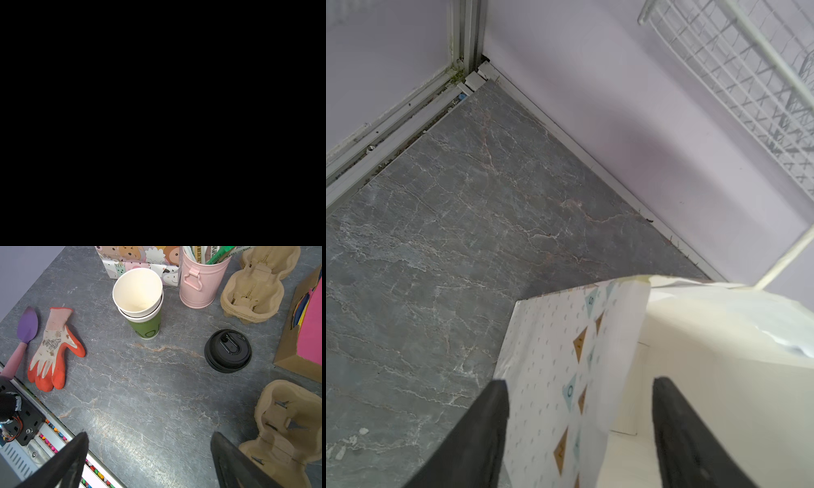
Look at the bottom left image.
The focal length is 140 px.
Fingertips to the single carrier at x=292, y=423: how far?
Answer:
approx. 12.9 inches
